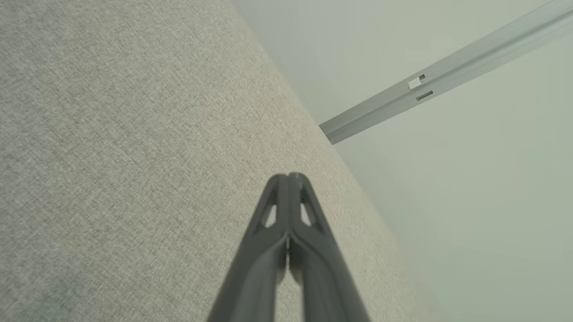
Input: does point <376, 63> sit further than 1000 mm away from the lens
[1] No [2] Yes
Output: [1] No
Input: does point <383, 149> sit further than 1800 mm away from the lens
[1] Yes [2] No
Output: [2] No
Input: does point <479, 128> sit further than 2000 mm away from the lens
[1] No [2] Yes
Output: [1] No
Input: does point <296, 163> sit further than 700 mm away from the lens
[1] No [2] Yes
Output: [1] No
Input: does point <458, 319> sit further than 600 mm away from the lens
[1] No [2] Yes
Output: [2] Yes
